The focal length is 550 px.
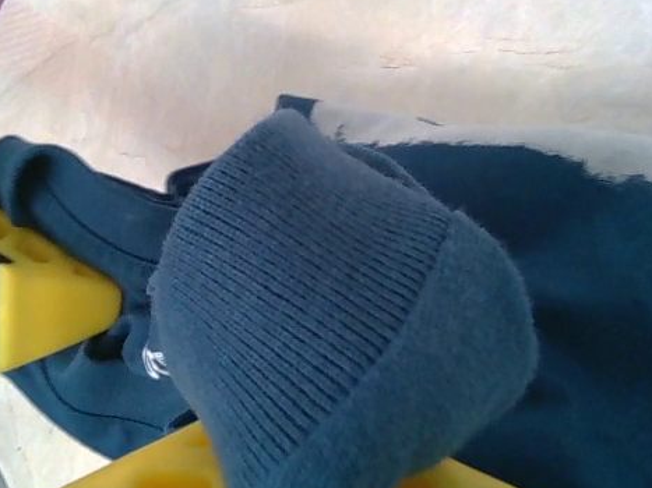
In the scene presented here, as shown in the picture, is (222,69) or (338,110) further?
(222,69)

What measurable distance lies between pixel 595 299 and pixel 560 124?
0.069 m

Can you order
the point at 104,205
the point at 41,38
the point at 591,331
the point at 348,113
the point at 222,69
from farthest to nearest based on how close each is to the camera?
the point at 41,38
the point at 222,69
the point at 348,113
the point at 591,331
the point at 104,205

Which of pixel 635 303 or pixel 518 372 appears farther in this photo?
pixel 635 303

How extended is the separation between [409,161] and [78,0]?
1.245 ft

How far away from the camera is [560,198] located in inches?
7.36

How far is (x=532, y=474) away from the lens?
16.9 centimetres

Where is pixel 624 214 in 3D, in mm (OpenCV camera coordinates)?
(91, -9, 176)

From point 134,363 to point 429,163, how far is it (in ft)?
0.426

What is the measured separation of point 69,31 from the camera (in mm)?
446

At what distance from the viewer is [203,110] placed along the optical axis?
12.68 inches

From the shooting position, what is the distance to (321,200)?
0.214 ft

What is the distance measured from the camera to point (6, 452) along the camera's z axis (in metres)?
0.349

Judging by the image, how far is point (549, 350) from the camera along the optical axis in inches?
7.02

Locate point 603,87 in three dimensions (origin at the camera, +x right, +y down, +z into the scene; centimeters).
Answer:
(9.9, -5.6, 20.4)

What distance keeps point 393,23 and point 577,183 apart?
0.125 metres

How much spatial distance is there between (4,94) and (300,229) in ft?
1.774

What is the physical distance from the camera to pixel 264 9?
31.4 centimetres

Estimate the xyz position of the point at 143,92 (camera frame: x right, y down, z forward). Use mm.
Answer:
(-125, -103, 362)

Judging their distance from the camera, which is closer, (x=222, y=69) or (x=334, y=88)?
(x=334, y=88)

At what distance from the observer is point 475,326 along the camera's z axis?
6.0 cm

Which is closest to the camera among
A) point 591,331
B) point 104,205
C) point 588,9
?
point 104,205

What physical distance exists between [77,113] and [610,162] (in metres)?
0.365
